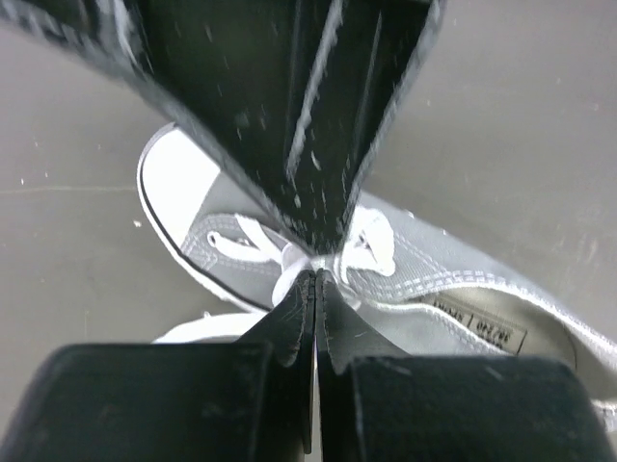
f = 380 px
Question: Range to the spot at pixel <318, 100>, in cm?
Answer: roughly 9.1 cm

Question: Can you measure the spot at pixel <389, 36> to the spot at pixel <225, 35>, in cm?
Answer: roughly 3.7 cm

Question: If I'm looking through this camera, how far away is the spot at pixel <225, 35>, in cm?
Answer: roughly 7.5 cm

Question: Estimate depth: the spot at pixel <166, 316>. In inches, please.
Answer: roughly 9.2 in

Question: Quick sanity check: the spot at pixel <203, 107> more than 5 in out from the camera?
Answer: no

